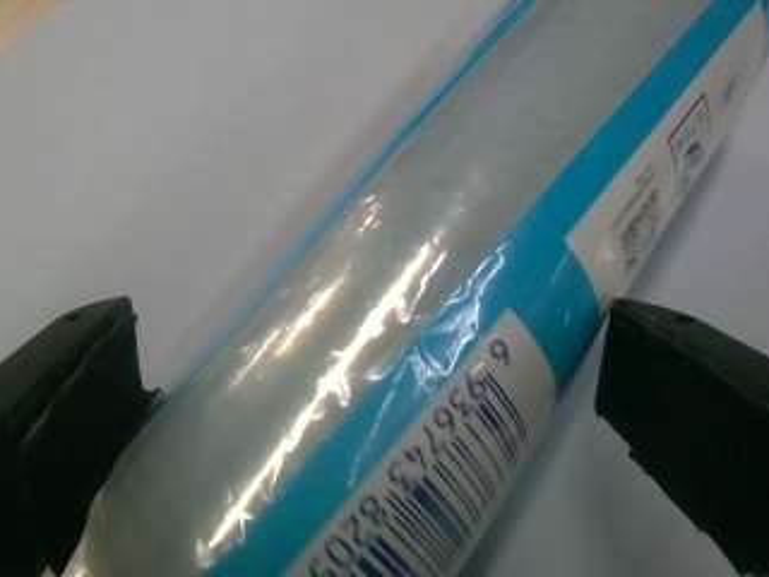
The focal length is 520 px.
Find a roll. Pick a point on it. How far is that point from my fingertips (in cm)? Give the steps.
Where the fingertips would meet: pixel (359, 323), depth: about 11.4 cm
Roll: pixel (428, 299), depth: about 7.0 cm
Forward = object depth - fingertip depth = 7.0 - 11.4 = -4.4 cm
Right of the fingertips: about 0.6 cm
Down from the fingertips: about -0.6 cm
Straight-line distance = sqrt(forward^2 + right^2 + down^2) = sqrt((-4.4)^2 + 0.6^2 + (-0.6)^2) = 4.5 cm
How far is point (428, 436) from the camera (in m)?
0.07
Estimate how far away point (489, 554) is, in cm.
11.3
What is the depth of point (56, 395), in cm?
6.7
